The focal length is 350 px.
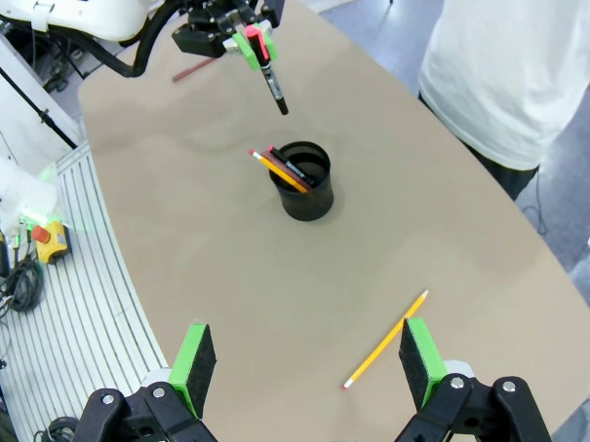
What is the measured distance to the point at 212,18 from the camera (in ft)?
1.067

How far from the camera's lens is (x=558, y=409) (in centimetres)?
37.2

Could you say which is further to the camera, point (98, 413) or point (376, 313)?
point (376, 313)

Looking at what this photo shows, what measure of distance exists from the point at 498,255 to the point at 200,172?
516 mm

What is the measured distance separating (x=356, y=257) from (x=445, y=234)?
0.142 m

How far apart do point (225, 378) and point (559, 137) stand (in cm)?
204.6

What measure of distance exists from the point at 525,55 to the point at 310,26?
47.1 centimetres

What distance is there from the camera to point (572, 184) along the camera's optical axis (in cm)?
144.6

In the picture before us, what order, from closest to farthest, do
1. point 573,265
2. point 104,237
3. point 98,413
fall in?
point 98,413 < point 104,237 < point 573,265

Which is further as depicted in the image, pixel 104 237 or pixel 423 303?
pixel 104 237

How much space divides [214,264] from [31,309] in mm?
591

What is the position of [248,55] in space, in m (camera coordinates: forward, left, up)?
(0.293, 0.042, 0.149)

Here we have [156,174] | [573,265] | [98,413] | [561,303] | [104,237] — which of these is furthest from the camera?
[573,265]

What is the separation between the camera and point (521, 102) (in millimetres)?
512

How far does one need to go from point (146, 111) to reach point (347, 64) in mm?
432

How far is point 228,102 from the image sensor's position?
0.664m

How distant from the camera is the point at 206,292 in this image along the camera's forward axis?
1.725ft

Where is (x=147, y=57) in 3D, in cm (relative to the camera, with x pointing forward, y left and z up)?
(42.3, 20.3, 22.5)

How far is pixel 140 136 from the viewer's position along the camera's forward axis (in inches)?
26.26

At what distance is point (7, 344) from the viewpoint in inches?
26.63

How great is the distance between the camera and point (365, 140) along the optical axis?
0.588 metres

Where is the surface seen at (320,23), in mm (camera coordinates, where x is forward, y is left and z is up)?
(726, -56, 453)

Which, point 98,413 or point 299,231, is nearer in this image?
point 98,413
